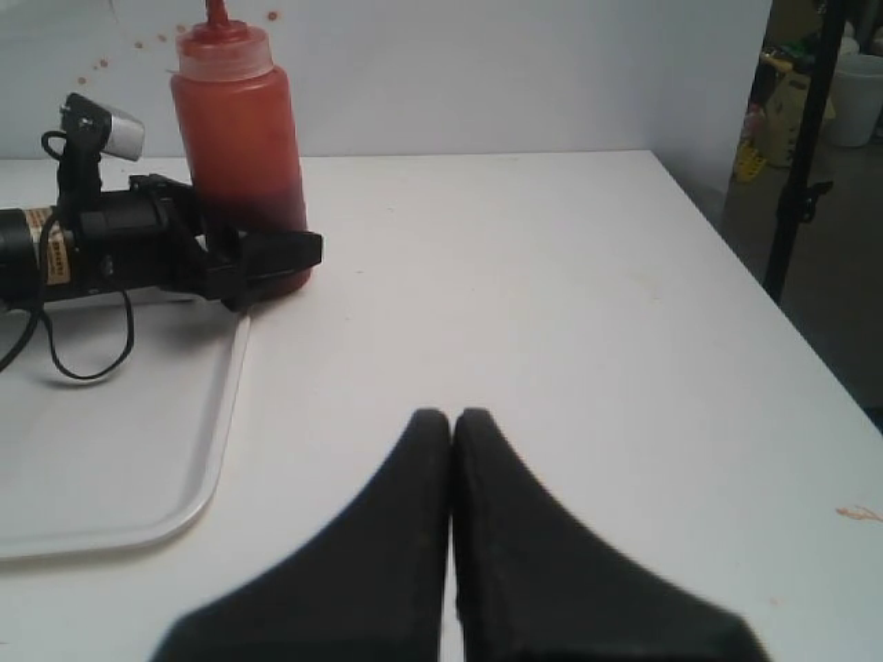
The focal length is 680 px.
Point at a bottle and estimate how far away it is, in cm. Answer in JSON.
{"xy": [243, 124], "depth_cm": 42.6}
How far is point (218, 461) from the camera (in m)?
0.344
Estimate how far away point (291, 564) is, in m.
0.068
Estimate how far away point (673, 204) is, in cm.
61.3
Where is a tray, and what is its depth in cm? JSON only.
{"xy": [111, 455], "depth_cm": 35.2}
